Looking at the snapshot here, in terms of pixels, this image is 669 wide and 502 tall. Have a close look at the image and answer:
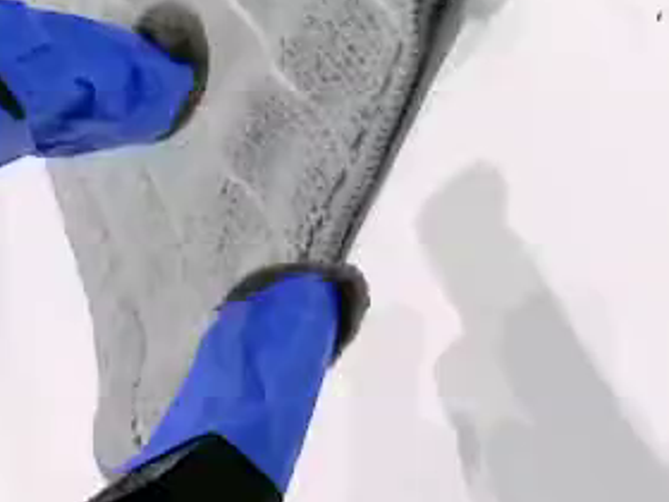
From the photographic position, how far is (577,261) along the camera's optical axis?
0.138 m

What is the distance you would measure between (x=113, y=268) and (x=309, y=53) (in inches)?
3.95

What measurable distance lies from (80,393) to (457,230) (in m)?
0.155

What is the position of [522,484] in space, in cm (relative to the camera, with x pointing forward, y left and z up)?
(14.4, -2.5, -3.1)

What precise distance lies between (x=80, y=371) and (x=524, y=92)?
0.565ft

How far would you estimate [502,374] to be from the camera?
14.8cm

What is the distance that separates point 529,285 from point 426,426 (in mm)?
30

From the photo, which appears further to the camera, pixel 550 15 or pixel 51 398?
pixel 51 398

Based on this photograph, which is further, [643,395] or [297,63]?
[297,63]

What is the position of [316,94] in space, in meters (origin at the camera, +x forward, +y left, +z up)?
(0.189, 0.003, 0.028)

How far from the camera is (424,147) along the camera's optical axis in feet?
0.549

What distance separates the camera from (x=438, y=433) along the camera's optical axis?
159 mm

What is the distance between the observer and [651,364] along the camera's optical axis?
4.99 inches

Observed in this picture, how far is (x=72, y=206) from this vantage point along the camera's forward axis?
0.296 meters

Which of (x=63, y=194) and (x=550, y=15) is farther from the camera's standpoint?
(x=63, y=194)

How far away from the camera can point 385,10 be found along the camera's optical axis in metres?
0.172

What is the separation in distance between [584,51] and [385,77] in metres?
0.041

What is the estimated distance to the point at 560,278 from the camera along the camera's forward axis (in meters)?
0.140

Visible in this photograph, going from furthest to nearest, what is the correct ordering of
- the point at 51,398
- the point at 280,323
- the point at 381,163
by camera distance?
the point at 51,398, the point at 381,163, the point at 280,323

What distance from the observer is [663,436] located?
0.125m

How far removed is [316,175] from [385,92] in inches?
0.94

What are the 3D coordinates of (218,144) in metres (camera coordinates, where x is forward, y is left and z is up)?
(0.221, 0.024, 0.022)

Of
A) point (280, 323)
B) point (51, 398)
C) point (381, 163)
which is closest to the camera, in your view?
point (280, 323)
